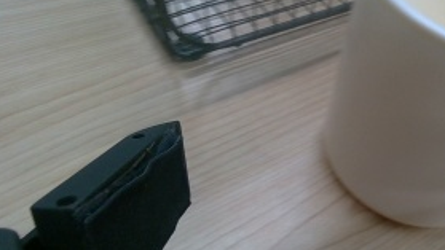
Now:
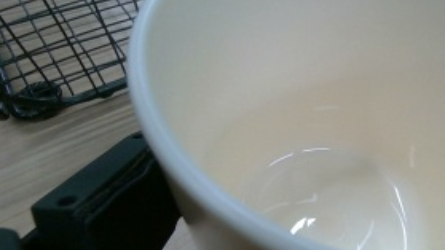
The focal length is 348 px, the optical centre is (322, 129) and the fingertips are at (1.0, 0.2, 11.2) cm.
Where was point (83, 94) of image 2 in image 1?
[224, 42]
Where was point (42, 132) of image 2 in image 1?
[194, 69]
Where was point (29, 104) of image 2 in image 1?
[193, 44]
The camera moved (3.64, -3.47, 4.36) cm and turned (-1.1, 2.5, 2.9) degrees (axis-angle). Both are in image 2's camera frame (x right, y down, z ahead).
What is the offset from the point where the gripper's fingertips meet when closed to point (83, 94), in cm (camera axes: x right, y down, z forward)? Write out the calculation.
In image 1: (224, 42)
Lens distortion: small
Corrected for the turn = (224, 42) rotated by (1.1, -2.5, -2.9) degrees = (202, 39)
Parallax in x = 202 - 83 = 119 px
Pixels from centre = 202 - 322 = -120 px
Depth = (focal length * move right - pixels from centre * move ahead) / parallax = (348 * 3.64 - (-120) * 4.36) / 119 = (1266.72 - (-523.2)) / 119 = 1789.92 / 119 = 15.0 cm
Right of the camera = (x - centre x) * depth / focal length = (83 - 322) * 15.0 / 348 = -10.3 cm
Down from the camera = (y - centre y) * depth / focal length = (94 - 129) * 15.0 / 348 = -1.5 cm
Offset = (right, down, depth) - fingertips = (-10.3, -1.5, 15.0) - (1.0, 0.2, 11.2) = (-11.3, -1.7, 3.8) cm
Between the fingers? no
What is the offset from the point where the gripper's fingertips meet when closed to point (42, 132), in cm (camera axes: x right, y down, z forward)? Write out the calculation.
In image 1: (194, 69)
Lens distortion: small
Corrected for the turn = (194, 69) rotated by (1.1, -2.5, -2.9) degrees = (173, 68)
Parallax in x = 173 - 42 = 131 px
Pixels from centre = 173 - 322 = -149 px
Depth = (focal length * move right - pixels from centre * move ahead) / parallax = (348 * 3.64 - (-149) * 4.36) / 131 = (1266.72 - (-649.64)) / 131 = 1916.36 / 131 = 14.6 cm
Right of the camera: about -11.9 cm
Down from the camera: about 0.2 cm
Offset = (right, down, depth) - fingertips = (-11.9, 0.2, 14.6) - (1.0, 0.2, 11.2) = (-12.9, 0.0, 3.4) cm
Between the fingers? no
